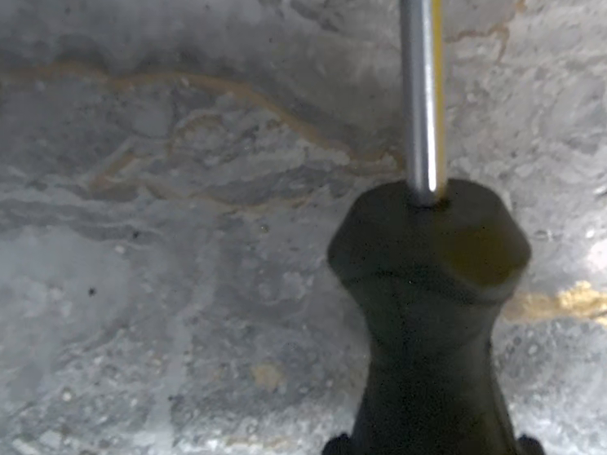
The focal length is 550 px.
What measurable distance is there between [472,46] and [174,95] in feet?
0.19

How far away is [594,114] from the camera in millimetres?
89

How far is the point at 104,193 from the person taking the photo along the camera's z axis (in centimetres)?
12.4

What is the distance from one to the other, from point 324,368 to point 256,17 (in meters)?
0.07

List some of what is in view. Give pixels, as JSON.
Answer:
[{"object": "slim screwdriver", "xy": [428, 329]}]

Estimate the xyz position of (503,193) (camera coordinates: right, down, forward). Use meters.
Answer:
(0.038, -0.006, 0.099)

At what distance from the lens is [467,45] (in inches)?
3.65

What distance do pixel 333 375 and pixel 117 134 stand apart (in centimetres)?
6.3

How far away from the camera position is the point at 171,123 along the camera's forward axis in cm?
11.5

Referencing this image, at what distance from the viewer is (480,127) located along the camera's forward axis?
0.10m

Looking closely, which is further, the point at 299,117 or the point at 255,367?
the point at 255,367

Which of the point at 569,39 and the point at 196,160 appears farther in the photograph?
the point at 196,160

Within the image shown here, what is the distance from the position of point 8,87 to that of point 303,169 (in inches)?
2.29

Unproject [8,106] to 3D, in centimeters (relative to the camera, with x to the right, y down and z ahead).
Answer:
(-5.4, -2.3, 12.3)

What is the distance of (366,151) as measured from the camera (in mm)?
105

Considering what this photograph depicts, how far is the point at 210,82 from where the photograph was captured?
4.31 inches

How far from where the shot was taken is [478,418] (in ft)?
0.25

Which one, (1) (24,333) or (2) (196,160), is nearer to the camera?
(2) (196,160)
